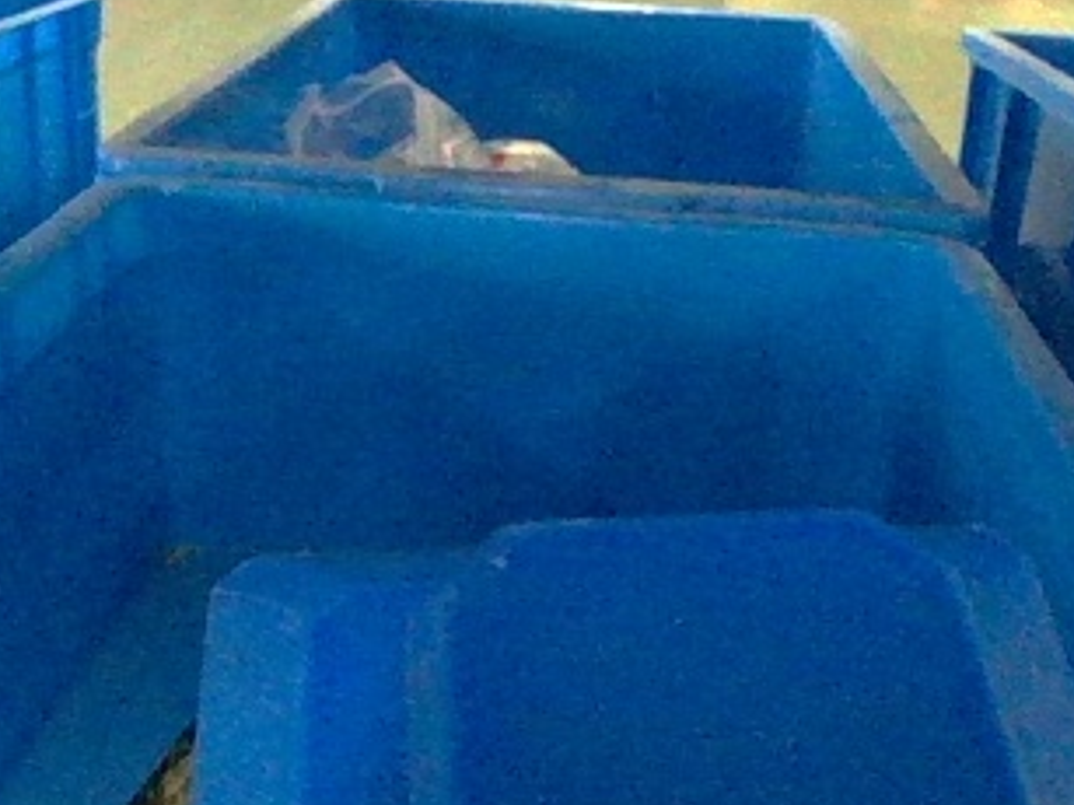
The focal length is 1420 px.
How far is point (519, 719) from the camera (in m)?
0.068
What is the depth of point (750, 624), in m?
0.072
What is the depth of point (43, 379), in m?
0.448
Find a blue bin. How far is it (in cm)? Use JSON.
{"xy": [722, 145], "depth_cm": 95.5}
